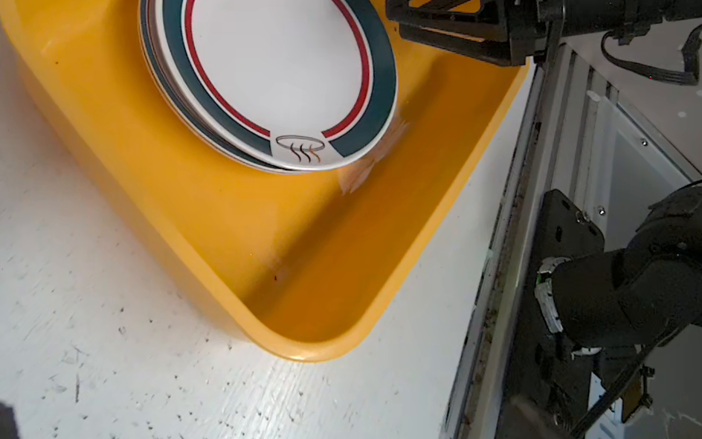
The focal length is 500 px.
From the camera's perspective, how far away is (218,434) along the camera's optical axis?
27.5cm

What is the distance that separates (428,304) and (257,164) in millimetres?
168

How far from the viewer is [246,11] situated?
1.103ft

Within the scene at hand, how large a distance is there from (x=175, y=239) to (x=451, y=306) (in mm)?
246

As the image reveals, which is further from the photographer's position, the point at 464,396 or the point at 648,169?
the point at 648,169

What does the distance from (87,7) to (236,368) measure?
219 millimetres

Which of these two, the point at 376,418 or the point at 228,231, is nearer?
the point at 228,231

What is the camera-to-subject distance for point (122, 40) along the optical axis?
0.938 feet

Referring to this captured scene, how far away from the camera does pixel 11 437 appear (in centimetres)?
8.9

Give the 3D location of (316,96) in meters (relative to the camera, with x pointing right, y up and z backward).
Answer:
(-0.026, 0.083, -0.353)

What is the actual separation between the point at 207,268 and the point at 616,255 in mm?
316

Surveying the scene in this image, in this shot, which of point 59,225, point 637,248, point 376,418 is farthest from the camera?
point 637,248

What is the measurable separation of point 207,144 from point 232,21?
0.330 ft

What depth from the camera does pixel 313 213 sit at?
0.345 metres

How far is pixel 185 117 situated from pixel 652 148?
0.589 metres

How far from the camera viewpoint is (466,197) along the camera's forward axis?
0.448 metres

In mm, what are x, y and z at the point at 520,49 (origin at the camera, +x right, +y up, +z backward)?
(101, 99, -321)

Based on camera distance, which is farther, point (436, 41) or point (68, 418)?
point (436, 41)

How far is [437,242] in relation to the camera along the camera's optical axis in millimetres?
412

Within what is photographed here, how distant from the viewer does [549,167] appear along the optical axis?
0.528 metres

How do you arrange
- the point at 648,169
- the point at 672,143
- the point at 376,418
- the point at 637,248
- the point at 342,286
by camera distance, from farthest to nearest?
the point at 672,143, the point at 648,169, the point at 637,248, the point at 376,418, the point at 342,286

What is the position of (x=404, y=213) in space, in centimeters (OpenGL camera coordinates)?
(3.0, 0.5, -32.3)

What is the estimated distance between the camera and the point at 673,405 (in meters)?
0.519
